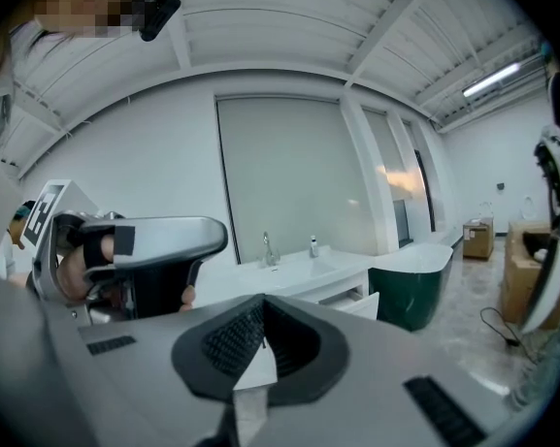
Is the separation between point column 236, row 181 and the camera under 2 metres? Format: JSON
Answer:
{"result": true}
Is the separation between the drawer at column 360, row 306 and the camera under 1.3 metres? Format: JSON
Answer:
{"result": true}
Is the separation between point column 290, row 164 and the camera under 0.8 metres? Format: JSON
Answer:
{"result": false}
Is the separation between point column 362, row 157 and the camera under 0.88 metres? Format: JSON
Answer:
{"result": false}
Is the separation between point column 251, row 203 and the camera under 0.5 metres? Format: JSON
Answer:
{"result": false}
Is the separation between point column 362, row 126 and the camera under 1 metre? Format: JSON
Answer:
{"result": false}
